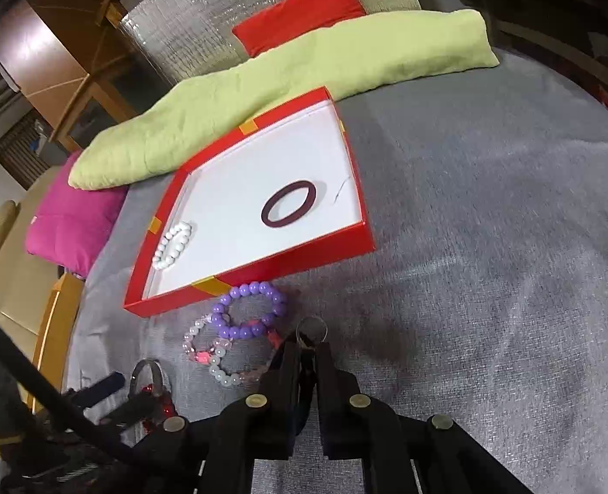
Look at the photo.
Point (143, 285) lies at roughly 0.276 metres from the camera.
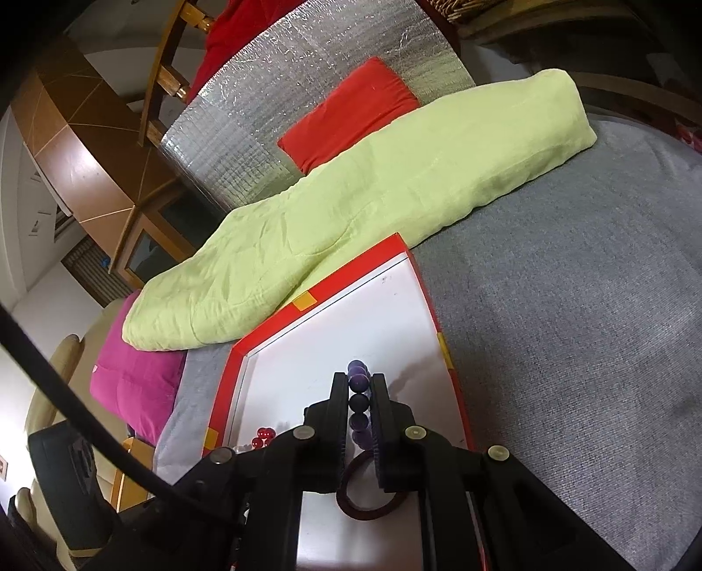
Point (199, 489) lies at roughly 0.047 metres from the camera.
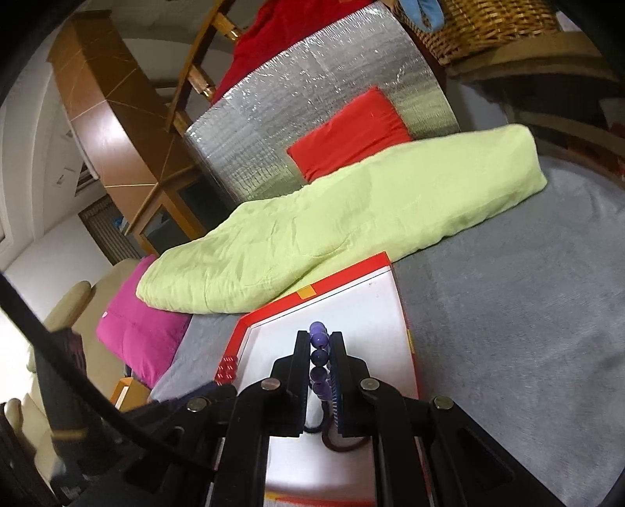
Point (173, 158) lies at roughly 0.857 metres from the camera.
